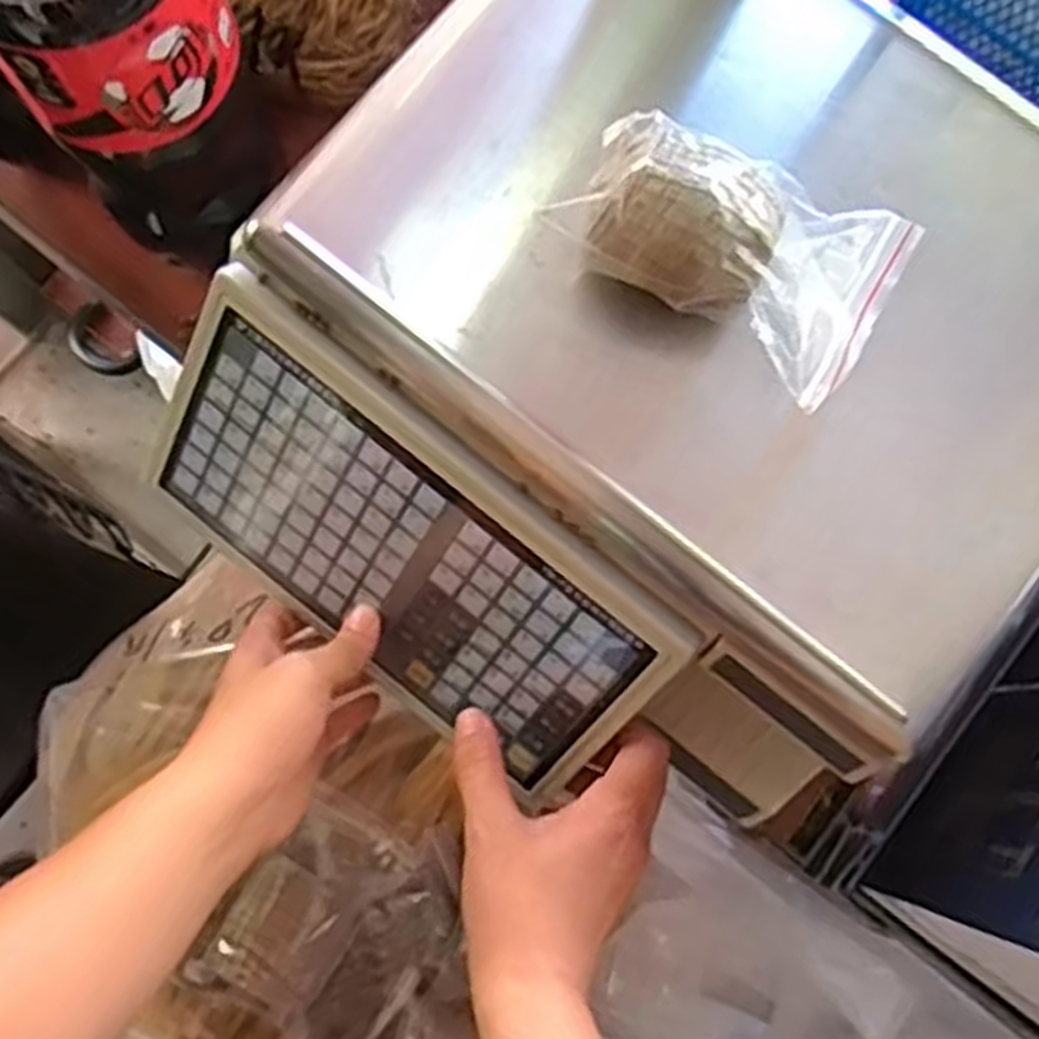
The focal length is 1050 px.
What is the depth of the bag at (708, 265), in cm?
43.1
